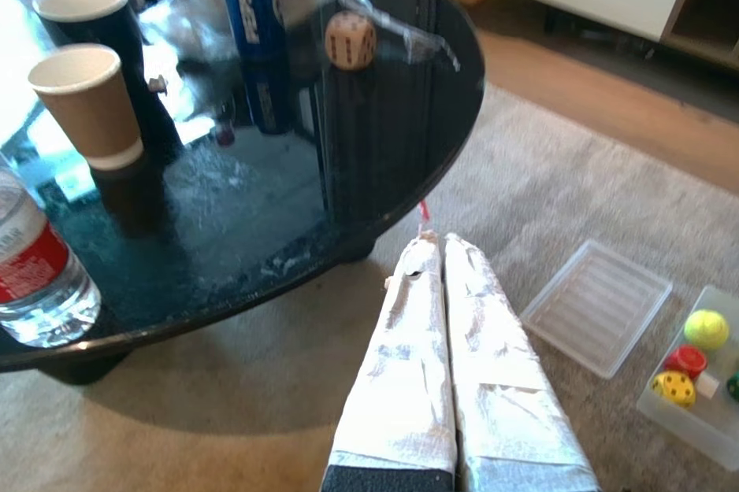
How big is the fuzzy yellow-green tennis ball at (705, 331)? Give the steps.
Physical size ≈ 6.8 cm
Opposite edges: (698, 347), (715, 312)
Apparent size = √((715 - 698)² + (347 - 312)²) = 39 px
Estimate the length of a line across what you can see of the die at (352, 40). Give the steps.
Physical size ≈ 6.1 cm
Opposite edges: (325, 40), (375, 40)
Apparent size = 375 - 325 = 50 px
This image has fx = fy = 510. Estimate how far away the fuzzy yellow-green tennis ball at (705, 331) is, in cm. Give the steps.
Distance = focal length × physical size / apparent size = 510 × 6.8 / 39 = 88.9 cm
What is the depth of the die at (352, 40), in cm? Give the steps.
Distance = focal length × physical size / apparent size = 510 × 6.1 / 50 = 62.2 cm
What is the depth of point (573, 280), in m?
0.99
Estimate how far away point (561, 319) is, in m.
0.93
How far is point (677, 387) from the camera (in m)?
0.79
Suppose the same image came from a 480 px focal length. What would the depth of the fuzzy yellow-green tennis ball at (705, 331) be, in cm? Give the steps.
Distance = focal length × physical size / apparent size = 480 × 6.8 / 39 = 83.7 cm
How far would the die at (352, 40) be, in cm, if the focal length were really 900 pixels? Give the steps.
Distance = focal length × physical size / apparent size = 900 × 6.1 / 50 = 109.8 cm
